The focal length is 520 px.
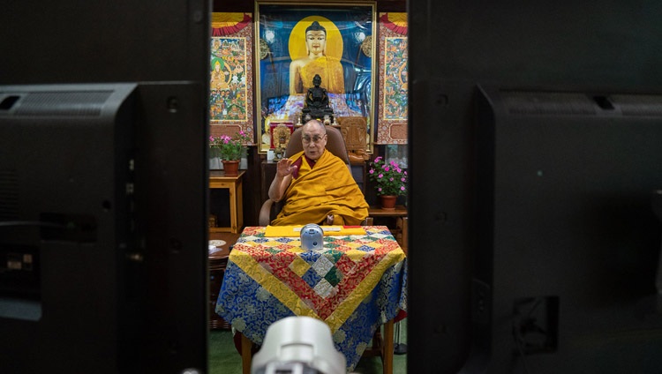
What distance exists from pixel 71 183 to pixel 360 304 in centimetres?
176

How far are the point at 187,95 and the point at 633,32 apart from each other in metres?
0.47

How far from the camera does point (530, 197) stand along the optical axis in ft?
1.64

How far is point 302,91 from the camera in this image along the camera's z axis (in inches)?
181

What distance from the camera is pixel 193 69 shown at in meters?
0.52

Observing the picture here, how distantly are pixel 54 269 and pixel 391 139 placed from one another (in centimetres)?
427

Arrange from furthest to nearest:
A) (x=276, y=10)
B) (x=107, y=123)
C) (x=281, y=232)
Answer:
(x=276, y=10), (x=281, y=232), (x=107, y=123)

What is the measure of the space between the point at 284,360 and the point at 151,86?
0.30m

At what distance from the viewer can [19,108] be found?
52 centimetres

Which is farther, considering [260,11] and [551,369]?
[260,11]

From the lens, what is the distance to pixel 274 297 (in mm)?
2107

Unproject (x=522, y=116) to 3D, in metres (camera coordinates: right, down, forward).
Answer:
(0.18, -0.07, 0.49)

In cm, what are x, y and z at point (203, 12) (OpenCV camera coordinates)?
(-13, -17, 51)

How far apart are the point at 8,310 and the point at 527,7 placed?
617 millimetres

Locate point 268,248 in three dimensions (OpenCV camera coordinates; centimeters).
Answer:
(-27, 26, 223)

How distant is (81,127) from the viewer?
49 cm

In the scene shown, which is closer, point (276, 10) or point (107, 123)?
point (107, 123)

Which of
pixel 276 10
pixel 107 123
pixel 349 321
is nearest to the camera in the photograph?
pixel 107 123

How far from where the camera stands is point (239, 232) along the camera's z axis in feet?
14.9

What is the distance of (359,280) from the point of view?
7.05ft

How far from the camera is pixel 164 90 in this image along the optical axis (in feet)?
1.72

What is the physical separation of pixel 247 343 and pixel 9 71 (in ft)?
5.87

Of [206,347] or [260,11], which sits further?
[260,11]
